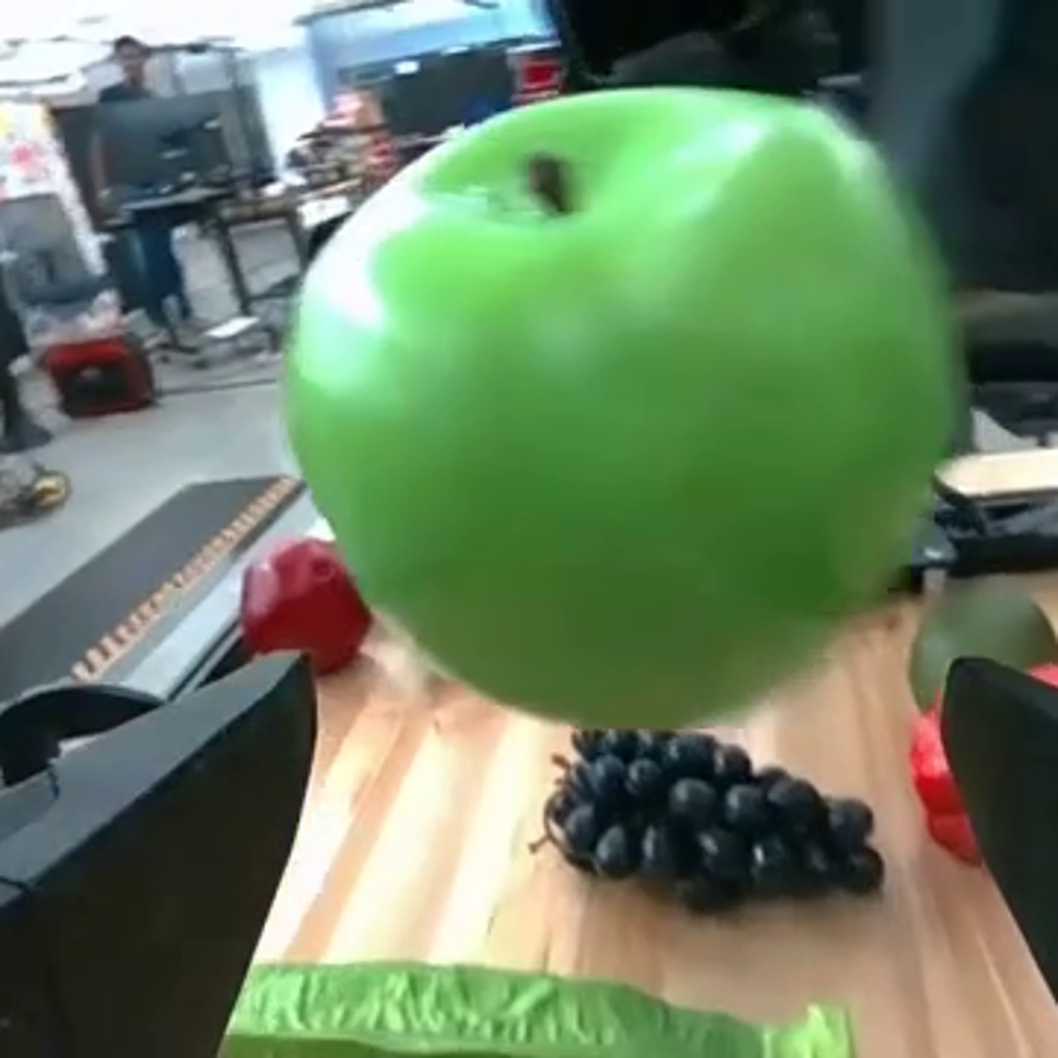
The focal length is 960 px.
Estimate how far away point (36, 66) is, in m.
4.782
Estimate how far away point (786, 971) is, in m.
0.332
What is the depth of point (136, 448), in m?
4.297
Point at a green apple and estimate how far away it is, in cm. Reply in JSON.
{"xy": [621, 386], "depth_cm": 7.8}
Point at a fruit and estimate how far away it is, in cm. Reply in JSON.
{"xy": [985, 621], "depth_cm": 41.0}
